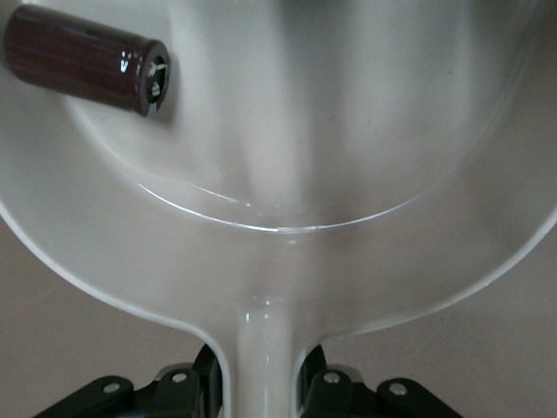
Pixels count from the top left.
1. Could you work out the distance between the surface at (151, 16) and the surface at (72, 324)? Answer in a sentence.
As the crow flies, the surface at (151, 16) to the surface at (72, 324) is 18.1cm.
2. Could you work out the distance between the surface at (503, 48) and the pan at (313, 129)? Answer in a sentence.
As the crow flies, the surface at (503, 48) to the pan at (313, 129) is 7.9cm.
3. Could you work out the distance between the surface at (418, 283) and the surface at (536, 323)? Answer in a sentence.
As the crow flies, the surface at (418, 283) to the surface at (536, 323) is 13.0cm.
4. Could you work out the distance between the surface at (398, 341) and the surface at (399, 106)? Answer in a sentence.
As the crow flies, the surface at (398, 341) to the surface at (399, 106) is 13.9cm.
